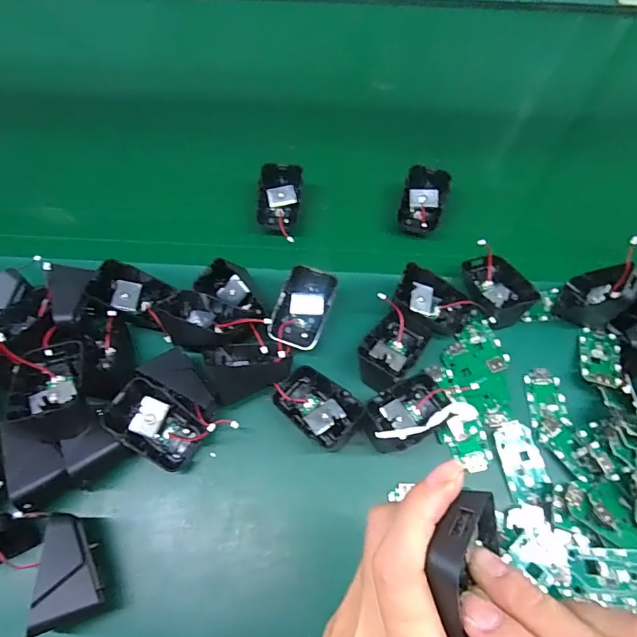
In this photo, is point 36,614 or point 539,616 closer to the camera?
point 539,616

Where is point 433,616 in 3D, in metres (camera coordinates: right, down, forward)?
(0.037, 0.097, 0.142)

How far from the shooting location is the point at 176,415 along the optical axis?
0.351m

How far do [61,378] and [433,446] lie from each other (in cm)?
29.0

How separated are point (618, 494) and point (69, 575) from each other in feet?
1.246

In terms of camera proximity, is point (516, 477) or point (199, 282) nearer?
point (516, 477)

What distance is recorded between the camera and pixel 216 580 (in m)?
0.308

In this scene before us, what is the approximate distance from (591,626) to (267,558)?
226mm

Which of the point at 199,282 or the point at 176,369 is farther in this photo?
the point at 199,282

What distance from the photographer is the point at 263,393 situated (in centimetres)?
37.1

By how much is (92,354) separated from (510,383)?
14.17 inches

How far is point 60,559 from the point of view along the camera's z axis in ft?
0.918

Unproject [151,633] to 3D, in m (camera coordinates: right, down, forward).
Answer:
(-0.113, 0.214, 0.297)

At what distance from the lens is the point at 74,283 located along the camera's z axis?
381 mm

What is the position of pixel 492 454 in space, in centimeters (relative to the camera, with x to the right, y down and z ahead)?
(13.7, 10.7, 34.5)

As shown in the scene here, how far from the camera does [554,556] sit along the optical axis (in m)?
0.302

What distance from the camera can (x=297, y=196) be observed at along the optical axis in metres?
0.459

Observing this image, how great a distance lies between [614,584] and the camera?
28.9 cm

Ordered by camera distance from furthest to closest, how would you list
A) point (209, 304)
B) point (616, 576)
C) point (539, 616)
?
1. point (209, 304)
2. point (616, 576)
3. point (539, 616)

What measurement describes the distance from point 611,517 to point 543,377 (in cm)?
11.4

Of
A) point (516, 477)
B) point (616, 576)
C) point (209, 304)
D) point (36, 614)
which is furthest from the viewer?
point (209, 304)

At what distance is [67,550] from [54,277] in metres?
0.217

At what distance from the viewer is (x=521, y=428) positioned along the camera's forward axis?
352 millimetres
